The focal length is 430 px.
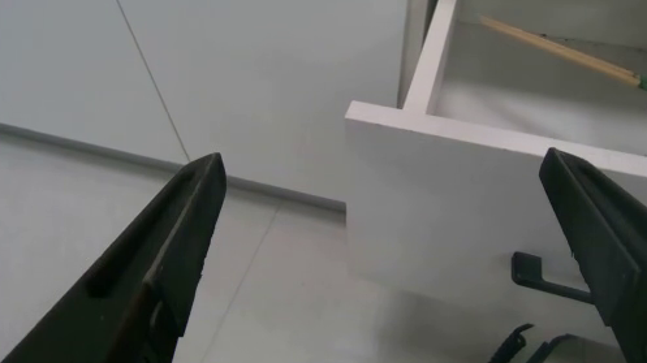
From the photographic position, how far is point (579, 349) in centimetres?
68.2

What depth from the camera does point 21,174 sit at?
984mm

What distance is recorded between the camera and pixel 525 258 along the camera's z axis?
305 mm

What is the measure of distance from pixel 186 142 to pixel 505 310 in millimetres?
599

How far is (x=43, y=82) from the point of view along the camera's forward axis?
0.77 m

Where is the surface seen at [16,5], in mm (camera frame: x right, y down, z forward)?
(-447, -256, 647)

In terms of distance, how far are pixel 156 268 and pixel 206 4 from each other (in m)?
0.52

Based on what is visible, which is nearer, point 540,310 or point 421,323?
point 540,310

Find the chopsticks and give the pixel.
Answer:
(557,52)

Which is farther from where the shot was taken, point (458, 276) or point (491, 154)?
point (458, 276)

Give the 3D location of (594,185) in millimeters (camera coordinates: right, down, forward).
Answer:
(69, 1, 103)

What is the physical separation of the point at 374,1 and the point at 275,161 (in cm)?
34.4

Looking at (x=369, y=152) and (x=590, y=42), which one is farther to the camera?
(x=590, y=42)

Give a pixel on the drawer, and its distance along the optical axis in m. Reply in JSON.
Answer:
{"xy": [526, 193], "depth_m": 0.265}

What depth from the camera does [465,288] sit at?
1.200ft

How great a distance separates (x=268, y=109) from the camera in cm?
64.3

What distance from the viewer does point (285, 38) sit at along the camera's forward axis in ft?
1.76

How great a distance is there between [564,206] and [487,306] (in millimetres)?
299

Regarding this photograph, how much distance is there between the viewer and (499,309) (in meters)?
0.37
